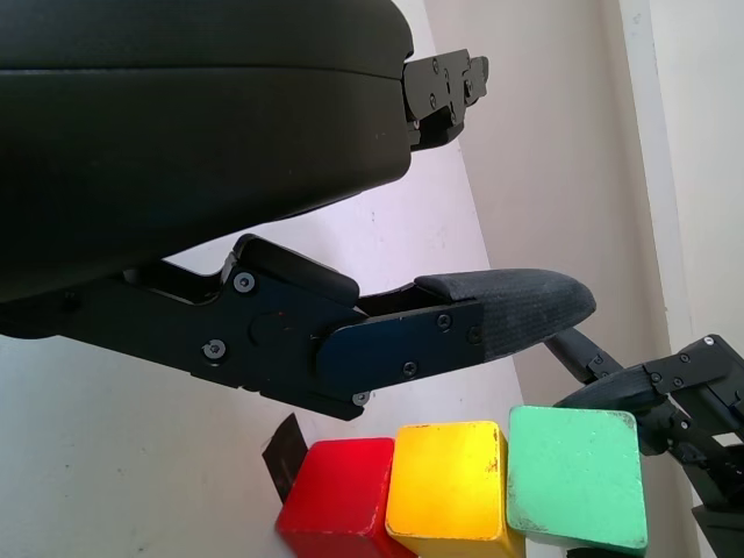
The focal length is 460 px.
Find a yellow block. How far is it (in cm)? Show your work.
Location: (448, 481)
Opposite edges: (391, 489), (505, 489)
Span in the image = 505 - 391 = 114 px
Real span: about 4.4 cm
Distance from the camera = focal length * real span / span in the image = 460 * 4.4 / 114 = 17.8 cm
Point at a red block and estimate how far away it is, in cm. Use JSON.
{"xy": [331, 517], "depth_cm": 18.0}
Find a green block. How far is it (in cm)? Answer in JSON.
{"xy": [559, 510], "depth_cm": 15.8}
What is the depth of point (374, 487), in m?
0.18
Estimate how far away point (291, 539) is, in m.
0.19
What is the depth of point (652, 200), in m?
0.37
